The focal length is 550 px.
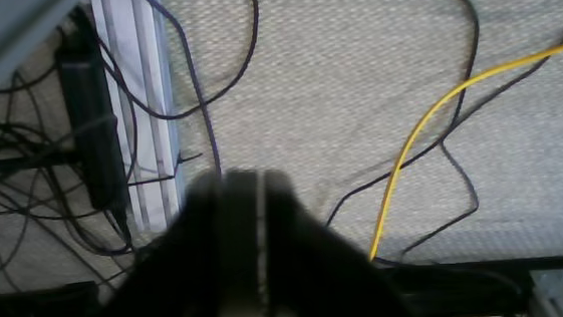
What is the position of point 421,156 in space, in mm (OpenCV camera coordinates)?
(179, 1, 720)

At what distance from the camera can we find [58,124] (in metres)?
0.651

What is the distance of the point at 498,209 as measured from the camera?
0.771 m

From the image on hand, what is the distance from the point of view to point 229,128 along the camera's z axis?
680mm

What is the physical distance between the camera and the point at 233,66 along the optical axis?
64.1 cm

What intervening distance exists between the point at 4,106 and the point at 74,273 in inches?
10.25

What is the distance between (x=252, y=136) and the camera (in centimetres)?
68.7

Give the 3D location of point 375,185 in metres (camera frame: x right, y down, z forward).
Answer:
(0.124, 0.037, 0.736)

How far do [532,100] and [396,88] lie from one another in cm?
16.6

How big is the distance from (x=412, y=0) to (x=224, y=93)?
0.228 meters

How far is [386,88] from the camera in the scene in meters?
0.666

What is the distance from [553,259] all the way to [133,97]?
0.643 meters

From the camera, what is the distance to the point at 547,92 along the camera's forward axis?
0.682m

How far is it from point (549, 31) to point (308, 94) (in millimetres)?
272

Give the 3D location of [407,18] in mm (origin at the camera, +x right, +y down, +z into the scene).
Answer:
(135, -147, 626)

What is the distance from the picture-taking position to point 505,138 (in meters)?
0.712

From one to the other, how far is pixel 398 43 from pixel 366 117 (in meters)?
0.093

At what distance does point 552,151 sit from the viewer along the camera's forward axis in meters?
0.725
